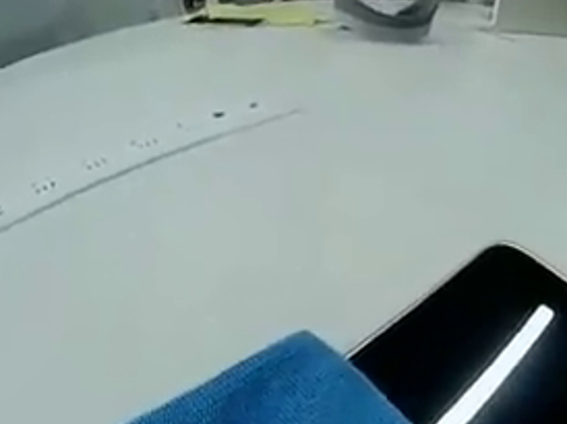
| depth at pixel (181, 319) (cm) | 18.7 |
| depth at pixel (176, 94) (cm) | 43.1 |
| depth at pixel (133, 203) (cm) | 26.4 |
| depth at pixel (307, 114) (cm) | 37.6 |
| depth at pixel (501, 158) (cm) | 33.0 |
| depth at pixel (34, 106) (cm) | 45.1 |
